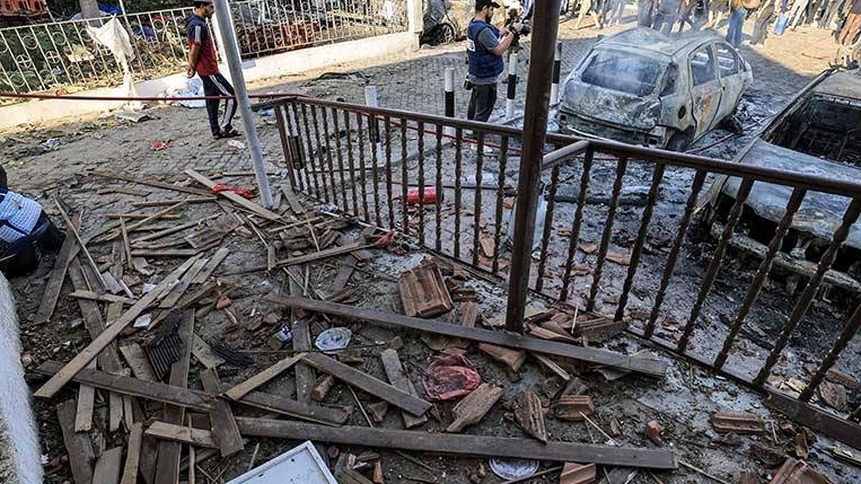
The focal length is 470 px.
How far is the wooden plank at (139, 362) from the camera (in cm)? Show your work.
Opposite edges: (127, 343), (148, 381)
Real span ≈ 32.4 cm
Span in the image = √((148 − 127)² + (381 − 343)²) = 43 px
Distance = focal length × real span ÷ span in the image = 470 × 32.4 ÷ 43 = 354.1 cm
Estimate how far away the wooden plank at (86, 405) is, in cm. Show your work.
Opposite edges: (87, 385), (82, 432)
Real span ≈ 31.5 cm
Span in the image = √((87 − 82)² + (432 − 385)²) = 47 px
Distance = focal length × real span ÷ span in the image = 470 × 31.5 ÷ 47 = 315.0 cm
